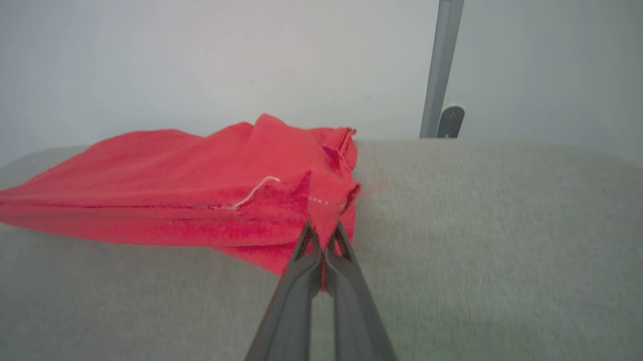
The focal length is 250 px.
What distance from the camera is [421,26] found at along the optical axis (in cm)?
37.8

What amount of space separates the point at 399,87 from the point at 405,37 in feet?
0.262

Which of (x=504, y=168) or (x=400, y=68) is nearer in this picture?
(x=504, y=168)

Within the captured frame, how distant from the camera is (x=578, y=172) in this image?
22.5 cm

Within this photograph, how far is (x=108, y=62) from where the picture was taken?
0.461 metres

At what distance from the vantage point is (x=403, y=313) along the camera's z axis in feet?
0.477

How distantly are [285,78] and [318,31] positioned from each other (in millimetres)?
98

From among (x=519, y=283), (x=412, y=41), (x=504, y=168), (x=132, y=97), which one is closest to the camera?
(x=519, y=283)

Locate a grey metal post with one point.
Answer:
[440, 70]

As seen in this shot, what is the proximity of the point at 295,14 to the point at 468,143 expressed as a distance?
32.9 centimetres

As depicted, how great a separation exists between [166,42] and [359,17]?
340 millimetres

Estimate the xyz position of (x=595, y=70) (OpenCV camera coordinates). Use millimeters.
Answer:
(442, -177, 371)

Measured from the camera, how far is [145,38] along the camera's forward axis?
17.01 inches

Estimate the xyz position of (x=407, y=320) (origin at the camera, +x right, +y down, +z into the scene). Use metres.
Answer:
(0.051, 0.082, 0.143)

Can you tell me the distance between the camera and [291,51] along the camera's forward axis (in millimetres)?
429

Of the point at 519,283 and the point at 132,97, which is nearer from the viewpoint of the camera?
the point at 519,283

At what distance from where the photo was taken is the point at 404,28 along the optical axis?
15.15 inches

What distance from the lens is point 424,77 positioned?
42.2cm

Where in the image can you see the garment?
(166, 185)
